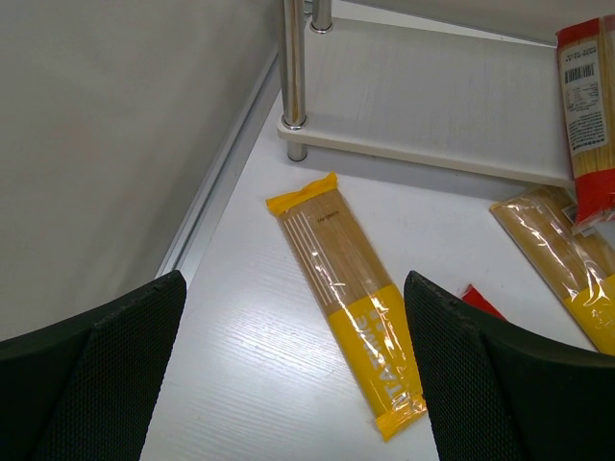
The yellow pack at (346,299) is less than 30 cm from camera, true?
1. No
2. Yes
1

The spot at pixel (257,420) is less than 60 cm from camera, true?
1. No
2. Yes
2

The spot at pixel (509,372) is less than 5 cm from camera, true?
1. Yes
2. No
2

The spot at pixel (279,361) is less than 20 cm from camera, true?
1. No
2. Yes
1

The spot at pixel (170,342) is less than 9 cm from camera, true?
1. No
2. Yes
1

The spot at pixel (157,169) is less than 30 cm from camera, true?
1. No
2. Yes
1

